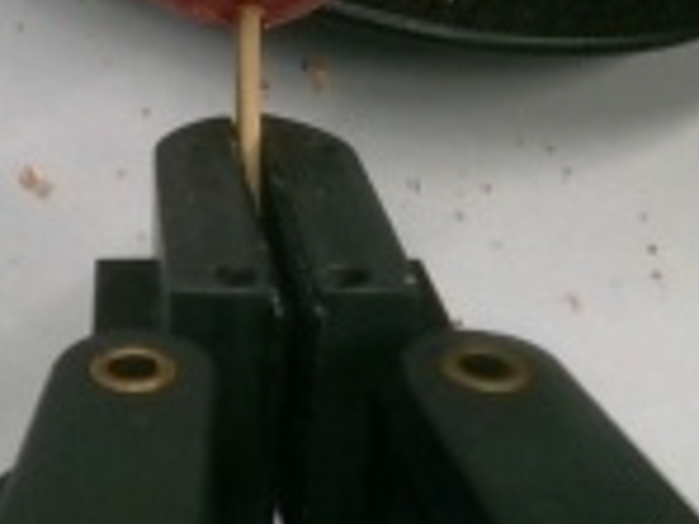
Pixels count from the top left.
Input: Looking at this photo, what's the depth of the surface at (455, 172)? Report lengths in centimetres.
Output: 18.5 cm
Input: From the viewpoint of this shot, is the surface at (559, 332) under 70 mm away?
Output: No
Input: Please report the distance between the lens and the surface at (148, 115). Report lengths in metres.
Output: 0.170 m
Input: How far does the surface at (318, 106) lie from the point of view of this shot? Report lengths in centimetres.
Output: 18.3 cm
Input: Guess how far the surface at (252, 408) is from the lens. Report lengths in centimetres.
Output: 8.0 cm
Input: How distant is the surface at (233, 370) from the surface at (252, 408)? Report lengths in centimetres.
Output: 0.3 cm
